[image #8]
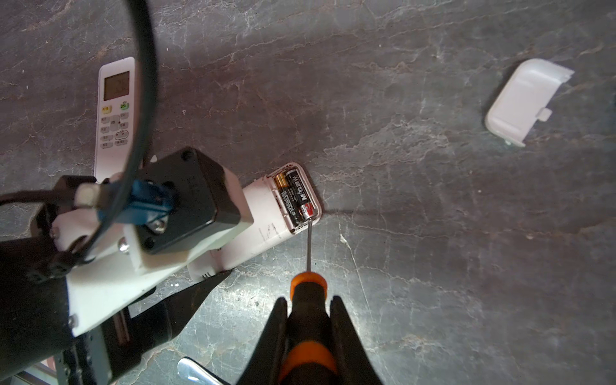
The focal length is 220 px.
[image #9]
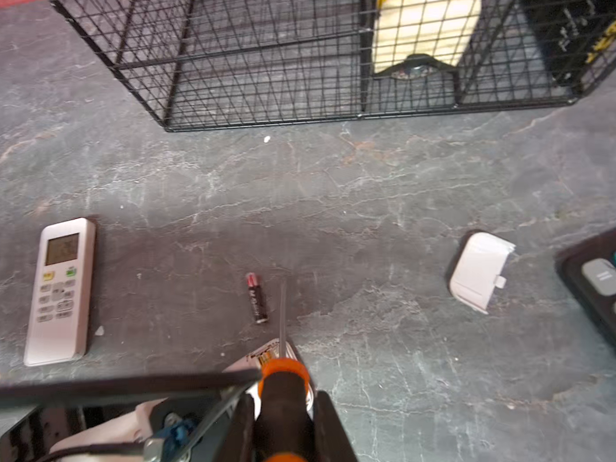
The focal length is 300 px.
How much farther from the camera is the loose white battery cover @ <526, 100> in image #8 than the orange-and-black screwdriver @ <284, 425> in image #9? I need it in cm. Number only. 7.7
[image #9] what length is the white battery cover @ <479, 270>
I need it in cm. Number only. 5.7
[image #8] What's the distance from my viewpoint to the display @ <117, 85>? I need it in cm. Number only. 24.4
